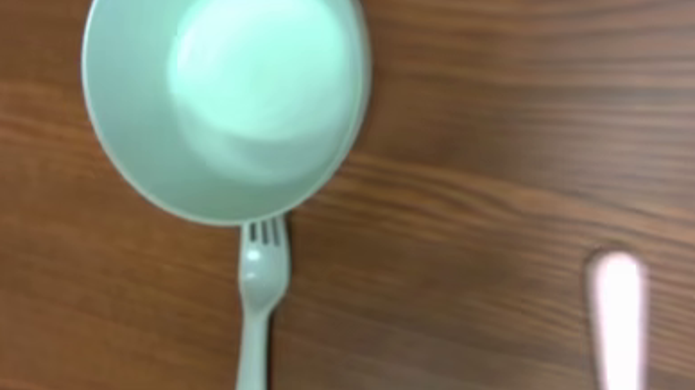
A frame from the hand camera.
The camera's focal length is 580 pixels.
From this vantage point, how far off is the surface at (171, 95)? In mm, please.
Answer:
Around 284 millimeters.
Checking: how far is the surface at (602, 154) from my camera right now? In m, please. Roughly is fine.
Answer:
Maybe 0.24 meters.
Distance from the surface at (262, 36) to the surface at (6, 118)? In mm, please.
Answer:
Roughly 149 millimeters in a straight line.
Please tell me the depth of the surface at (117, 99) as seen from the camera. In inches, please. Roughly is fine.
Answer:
It's about 11 inches away.
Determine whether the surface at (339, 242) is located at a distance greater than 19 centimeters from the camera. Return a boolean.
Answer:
True
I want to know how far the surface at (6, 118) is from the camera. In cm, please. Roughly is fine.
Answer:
Around 32 centimeters.
